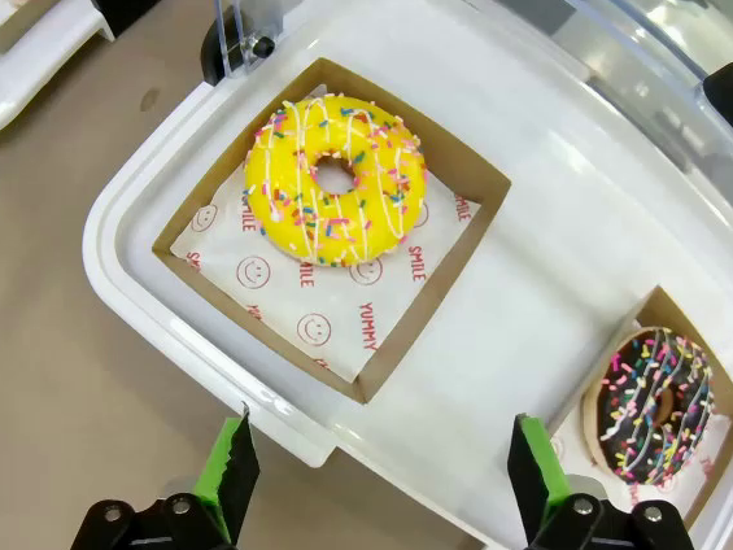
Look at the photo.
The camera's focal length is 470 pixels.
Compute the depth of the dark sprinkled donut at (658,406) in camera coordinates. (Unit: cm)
22.2 cm
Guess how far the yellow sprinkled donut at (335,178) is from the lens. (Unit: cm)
25.9 cm
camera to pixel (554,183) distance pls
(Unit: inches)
11.0 in
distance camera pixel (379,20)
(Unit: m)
0.291 m
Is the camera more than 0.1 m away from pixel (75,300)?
yes
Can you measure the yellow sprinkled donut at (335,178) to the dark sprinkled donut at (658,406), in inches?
8.9 in
